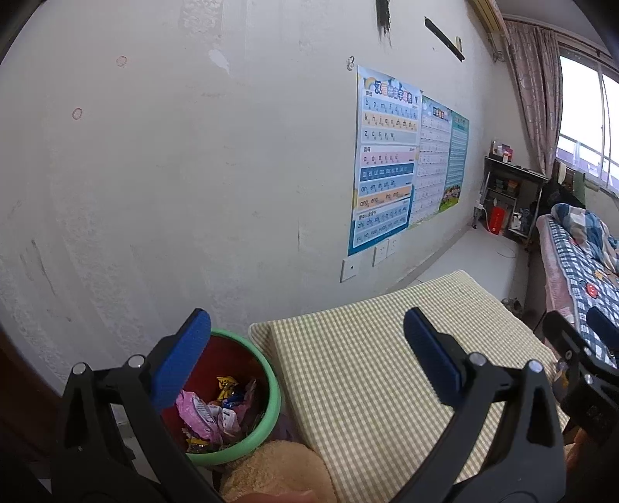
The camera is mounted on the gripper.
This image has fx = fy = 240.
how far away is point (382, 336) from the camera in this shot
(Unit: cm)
41.5cm.
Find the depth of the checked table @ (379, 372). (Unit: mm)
345mm.
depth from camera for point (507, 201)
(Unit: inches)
68.8in.
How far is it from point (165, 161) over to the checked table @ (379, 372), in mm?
511mm.
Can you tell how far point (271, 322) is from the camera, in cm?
44.9cm.
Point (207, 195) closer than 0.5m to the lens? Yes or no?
Yes.
